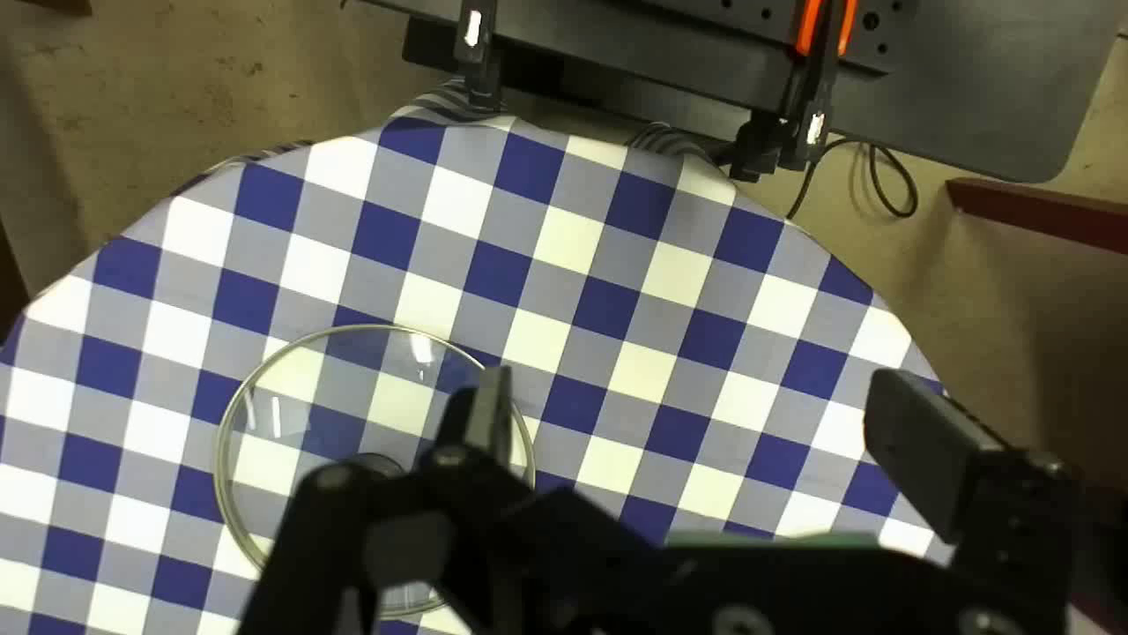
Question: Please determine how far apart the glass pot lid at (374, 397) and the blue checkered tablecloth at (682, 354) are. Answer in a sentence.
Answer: In the real scene, the glass pot lid at (374, 397) and the blue checkered tablecloth at (682, 354) are separated by 0.241 metres, point to point.

